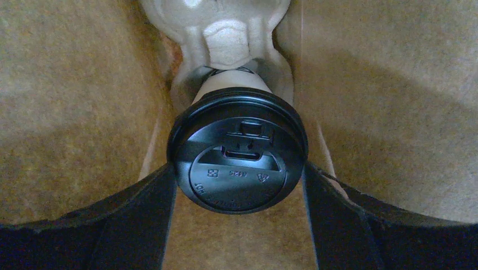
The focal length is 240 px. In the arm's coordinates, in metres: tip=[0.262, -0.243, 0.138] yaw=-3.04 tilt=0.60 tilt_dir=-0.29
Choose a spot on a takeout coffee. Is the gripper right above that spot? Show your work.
Takeout coffee: at (239, 158)
Going straight down, the gripper lands at: (239, 166)
Error right in the image ≈ 0.007 m
Error up in the image ≈ 0.019 m
Image right, in the arm's axes = (cos(yaw), sin(yaw)) = (cos(-3.04), sin(-3.04)) = (-0.995, -0.101)
Image up, in the arm's axes = (-sin(yaw), cos(yaw)) = (0.101, -0.995)
Move = error right · image right + error up · image up = 0.007 · (-0.995, -0.101) + 0.019 · (0.101, -0.995) = (-0.005, -0.020) m
Goal = tip + move = (0.262, -0.243) + (-0.005, -0.020) = (0.257, -0.263) m
Distance to move = √((-0.005)² + (-0.020)²) = 0.021 m
Lined up (within 0.02 m)? 0.021 ≥ 0.02, so no
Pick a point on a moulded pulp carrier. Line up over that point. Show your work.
Moulded pulp carrier: at (225, 34)
Going straight down, the gripper lands at: (239, 166)
Error right in the image ≈ -0.062 m
Error up in the image ≈ 0.052 m
Image right, in the arm's axes = (cos(yaw), sin(yaw)) = (cos(-3.04), sin(-3.04)) = (-0.995, -0.101)
Image up, in the arm's axes = (-sin(yaw), cos(yaw)) = (0.101, -0.995)
Move = error right · image right + error up · image up = -0.062 · (-0.995, -0.101) + 0.052 · (0.101, -0.995) = (0.067, -0.045) m
Goal = tip + move = (0.262, -0.243) + (0.067, -0.045) = (0.329, -0.288) m
Distance to move = √(0.067² + (-0.045)²) = 0.081 m
Lined up to begin with (within 0.02 m)? 0.081 ≥ 0.02, so no
